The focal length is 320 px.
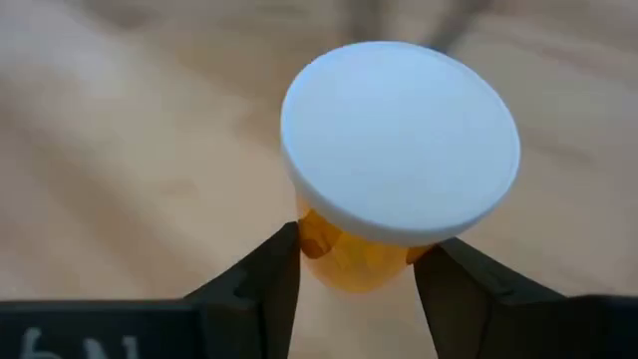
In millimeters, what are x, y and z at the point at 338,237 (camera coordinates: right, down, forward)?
(3, 13, 74)

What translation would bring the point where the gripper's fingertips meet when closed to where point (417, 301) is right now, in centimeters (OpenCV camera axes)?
(3.2, 3.6, 3.6)

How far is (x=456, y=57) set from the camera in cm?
19.8

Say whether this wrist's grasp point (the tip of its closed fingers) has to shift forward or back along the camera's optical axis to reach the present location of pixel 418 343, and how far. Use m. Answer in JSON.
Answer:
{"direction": "forward", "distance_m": 0.029}

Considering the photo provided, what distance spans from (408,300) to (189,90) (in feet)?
0.654

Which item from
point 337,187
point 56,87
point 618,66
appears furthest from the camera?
point 56,87

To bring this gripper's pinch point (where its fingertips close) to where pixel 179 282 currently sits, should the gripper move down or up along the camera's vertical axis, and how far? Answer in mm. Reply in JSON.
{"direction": "down", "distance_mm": 35}

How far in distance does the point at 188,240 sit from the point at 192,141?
0.222 feet

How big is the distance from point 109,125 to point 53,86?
0.085m

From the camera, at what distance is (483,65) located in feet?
0.629

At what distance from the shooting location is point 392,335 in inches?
5.56

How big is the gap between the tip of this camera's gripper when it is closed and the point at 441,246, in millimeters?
32

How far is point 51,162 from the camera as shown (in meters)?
0.228

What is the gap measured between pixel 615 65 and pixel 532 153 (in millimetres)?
73

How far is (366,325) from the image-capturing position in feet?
0.474

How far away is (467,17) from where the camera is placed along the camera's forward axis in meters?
0.211

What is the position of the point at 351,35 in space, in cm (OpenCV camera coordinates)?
(1.9, -10.2, 22.4)

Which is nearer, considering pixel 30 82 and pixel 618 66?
pixel 618 66

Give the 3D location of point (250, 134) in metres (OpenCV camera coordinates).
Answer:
(-0.046, -0.030, 0.204)

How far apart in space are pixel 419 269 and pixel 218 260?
11.5 cm

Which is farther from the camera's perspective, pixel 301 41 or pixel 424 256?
pixel 301 41

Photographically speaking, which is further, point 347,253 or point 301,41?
point 301,41

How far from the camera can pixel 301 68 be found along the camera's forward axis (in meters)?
0.219

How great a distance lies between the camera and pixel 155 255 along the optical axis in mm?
180

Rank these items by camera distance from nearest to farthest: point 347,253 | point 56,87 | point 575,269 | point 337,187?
point 337,187 → point 347,253 → point 575,269 → point 56,87

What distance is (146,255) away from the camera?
0.181m

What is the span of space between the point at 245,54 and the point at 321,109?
0.651 feet
